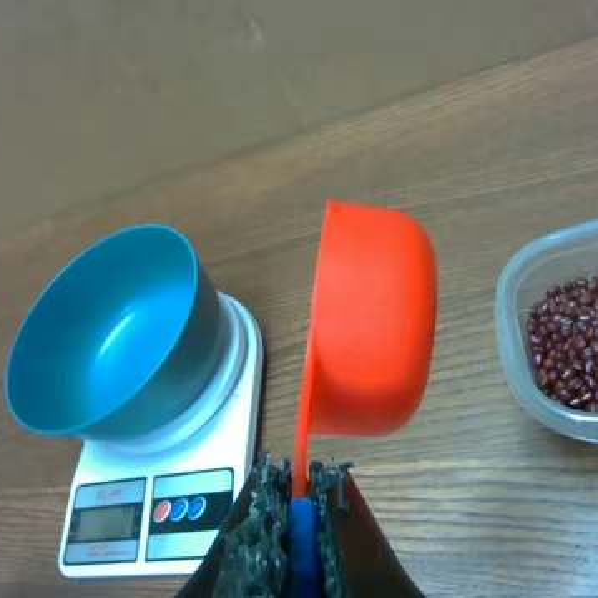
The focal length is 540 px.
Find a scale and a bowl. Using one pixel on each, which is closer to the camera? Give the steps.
Scale: at (160, 480), depth ≈ 37.9 cm
Bowl: at (115, 351), depth ≈ 44.5 cm
Depths: 37.9 < 44.5
Closer: scale
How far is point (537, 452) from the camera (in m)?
0.307
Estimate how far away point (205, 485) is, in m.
0.362
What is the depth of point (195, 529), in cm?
35.1
